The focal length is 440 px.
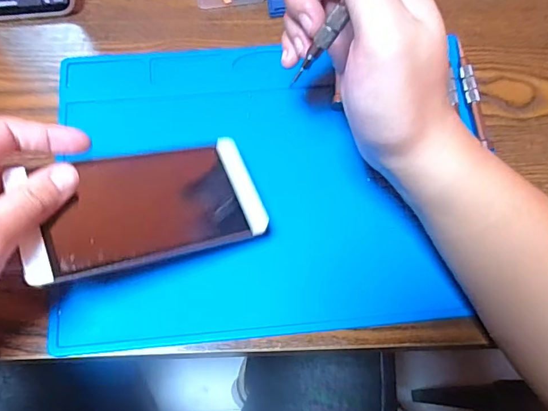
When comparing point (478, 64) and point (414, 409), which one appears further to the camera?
point (414, 409)

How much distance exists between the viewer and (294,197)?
1.046 feet

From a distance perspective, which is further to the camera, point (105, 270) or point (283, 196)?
point (283, 196)

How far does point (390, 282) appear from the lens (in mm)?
307

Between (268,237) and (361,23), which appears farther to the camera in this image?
(268,237)

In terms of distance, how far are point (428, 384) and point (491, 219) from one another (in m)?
0.872

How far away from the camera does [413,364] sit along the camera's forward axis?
1018 millimetres

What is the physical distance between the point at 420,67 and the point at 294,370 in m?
0.375

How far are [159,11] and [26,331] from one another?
277 mm

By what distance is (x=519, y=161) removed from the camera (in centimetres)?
35.4

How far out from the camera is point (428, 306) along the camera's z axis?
0.979 feet

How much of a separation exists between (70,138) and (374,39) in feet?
0.560

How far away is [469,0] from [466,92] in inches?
4.04

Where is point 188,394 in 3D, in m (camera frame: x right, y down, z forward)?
(-0.193, 0.419, 0.942)

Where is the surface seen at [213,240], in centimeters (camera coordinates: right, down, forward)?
(-3.9, 2.3, 27.3)

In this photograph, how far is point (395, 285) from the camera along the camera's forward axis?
1.003 feet

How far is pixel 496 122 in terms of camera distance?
1.196 ft

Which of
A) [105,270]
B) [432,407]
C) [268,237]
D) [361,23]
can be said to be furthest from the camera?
[432,407]

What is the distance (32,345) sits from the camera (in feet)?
0.868

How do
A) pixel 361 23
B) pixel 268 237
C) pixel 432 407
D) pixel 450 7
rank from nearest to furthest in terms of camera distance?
pixel 361 23 < pixel 268 237 < pixel 450 7 < pixel 432 407

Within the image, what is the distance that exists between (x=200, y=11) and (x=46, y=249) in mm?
253

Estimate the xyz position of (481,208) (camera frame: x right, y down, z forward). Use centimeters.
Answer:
(10.8, 0.3, 24.1)

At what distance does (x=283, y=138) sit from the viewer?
0.335 meters
